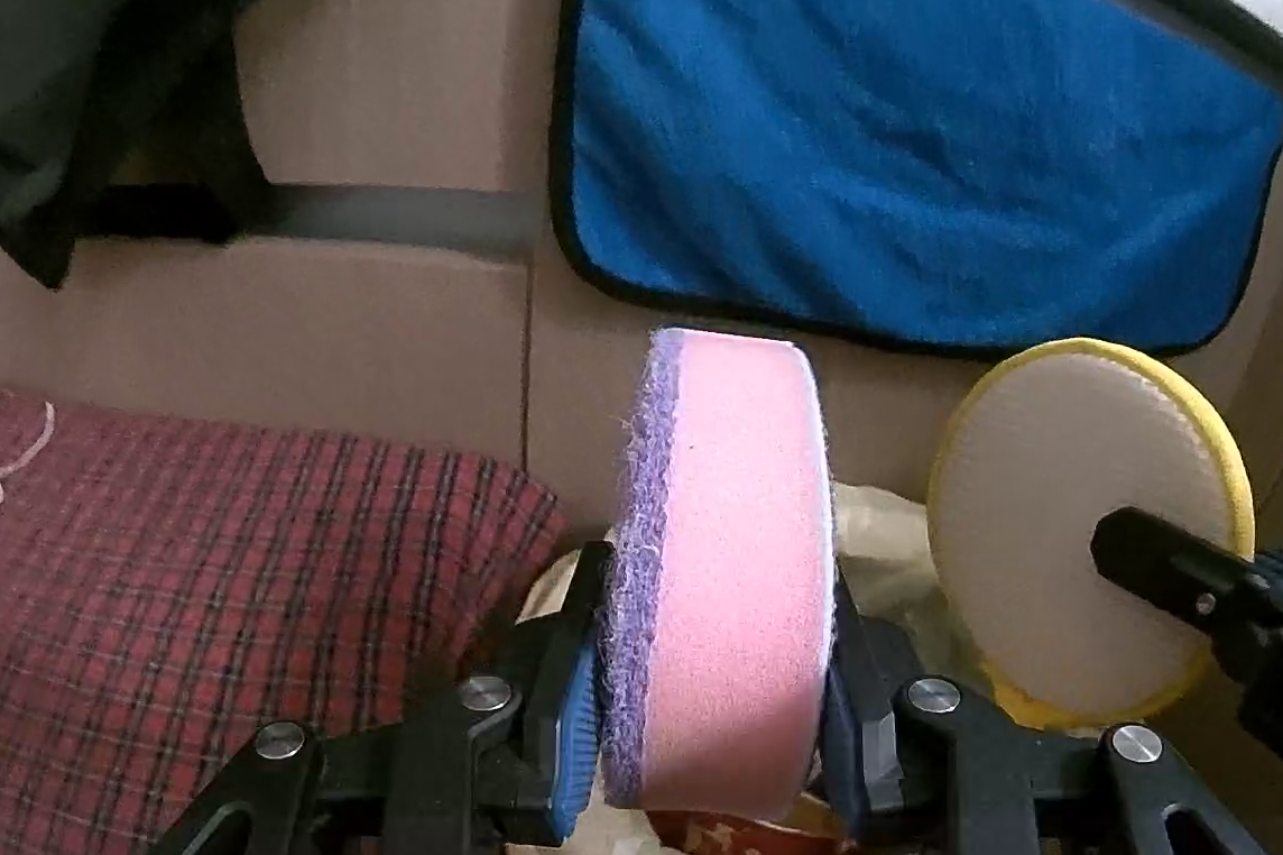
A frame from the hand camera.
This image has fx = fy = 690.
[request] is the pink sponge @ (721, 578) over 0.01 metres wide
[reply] Yes
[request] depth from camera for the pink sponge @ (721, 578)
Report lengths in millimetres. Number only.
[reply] 88
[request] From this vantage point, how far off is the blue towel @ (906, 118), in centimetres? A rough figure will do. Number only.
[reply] 24
